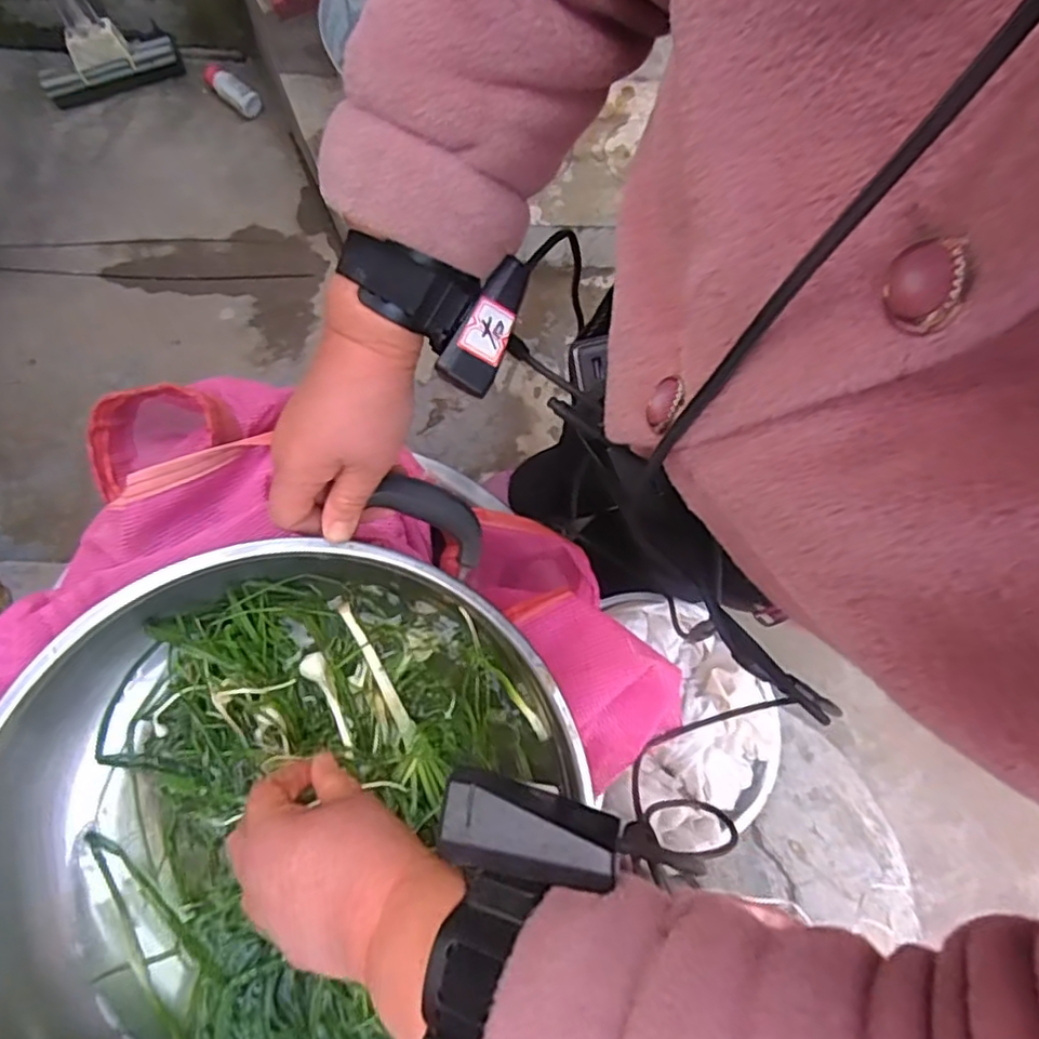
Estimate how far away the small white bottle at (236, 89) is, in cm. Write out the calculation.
Opposite edges: (204, 68), (261, 114)
Physical span ≈ 14.8 cm
Apparent span = sqrt((261 - 204)^2 + (114 - 68)^2) = 73 px
Focal length ≈ 700 px
Distance from the camera = focal length * physical span / apparent span = 700 * 14.8 / 73 = 141.9 cm
